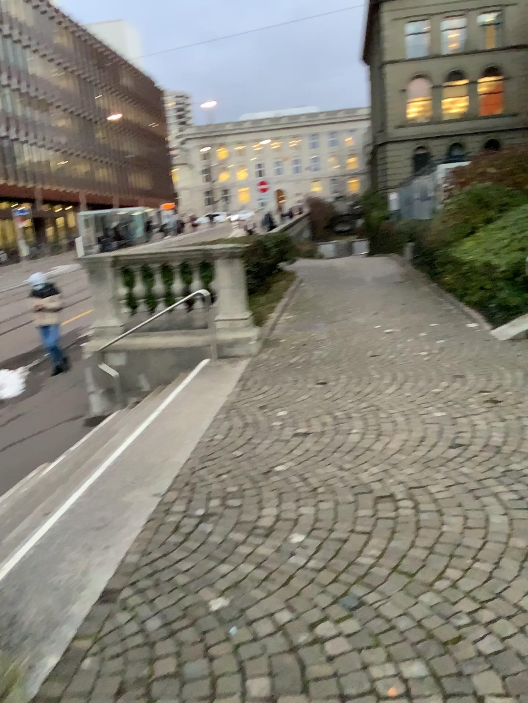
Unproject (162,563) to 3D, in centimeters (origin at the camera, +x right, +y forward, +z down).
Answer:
(-50, 289, 109)

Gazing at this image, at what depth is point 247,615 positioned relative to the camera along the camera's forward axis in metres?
2.43

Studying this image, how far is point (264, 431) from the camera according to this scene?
4.57 meters

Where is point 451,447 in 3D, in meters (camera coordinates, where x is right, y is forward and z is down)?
(1.28, 3.96, 0.71)

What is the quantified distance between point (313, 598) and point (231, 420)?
246cm

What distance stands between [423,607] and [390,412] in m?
2.51

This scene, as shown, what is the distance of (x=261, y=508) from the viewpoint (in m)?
3.35

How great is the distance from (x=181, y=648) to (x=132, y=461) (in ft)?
6.86

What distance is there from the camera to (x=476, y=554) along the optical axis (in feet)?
8.74

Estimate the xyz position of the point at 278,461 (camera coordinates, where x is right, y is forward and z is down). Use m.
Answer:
(0.10, 3.98, 0.81)

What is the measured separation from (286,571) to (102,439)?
103 inches

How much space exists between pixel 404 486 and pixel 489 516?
534 millimetres

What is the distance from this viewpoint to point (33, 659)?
2.22 metres

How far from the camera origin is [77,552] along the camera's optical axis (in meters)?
3.06

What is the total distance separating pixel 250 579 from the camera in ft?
8.82

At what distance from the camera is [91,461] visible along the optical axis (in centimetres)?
440

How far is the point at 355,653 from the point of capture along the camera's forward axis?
2.13 meters
